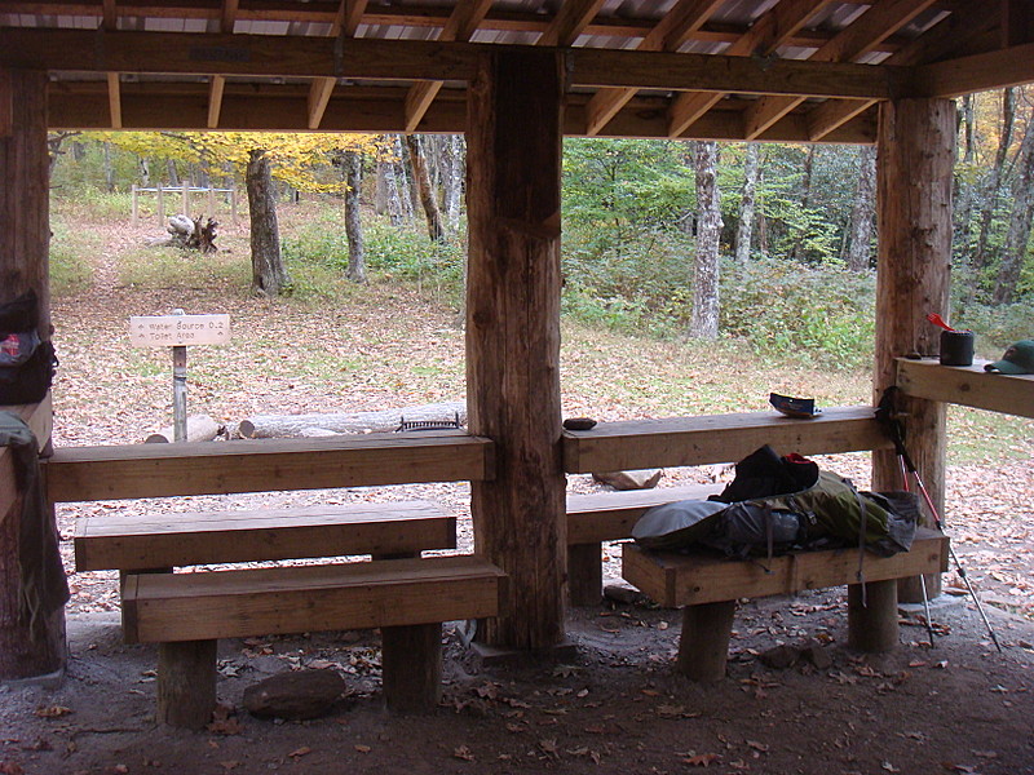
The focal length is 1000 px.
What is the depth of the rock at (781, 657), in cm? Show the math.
Endpoints: (760, 662), (799, 653)
Actual span: about 21.8 cm
Span in pixels = sqrt((799 - 760)^2 + (662 - 653)^2) = 40 px
Distance = focal length * actual span / span in pixels = 1000 * 21.8 / 40 = 545.0 cm
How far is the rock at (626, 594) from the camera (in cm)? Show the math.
Endpoints: (603, 593), (649, 601)
Actual span: about 31.3 cm
Span in pixels = sqrt((649 - 603)^2 + (601 - 593)^2) = 47 px
Distance = focal length * actual span / span in pixels = 1000 * 31.3 / 47 = 666.0 cm
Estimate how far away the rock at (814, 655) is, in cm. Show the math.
Endpoints: (801, 653), (830, 653)
Actual span: about 15.8 cm
Span in pixels = 830 - 801 = 29 px
Distance = focal length * actual span / span in pixels = 1000 * 15.8 / 29 = 544.8 cm
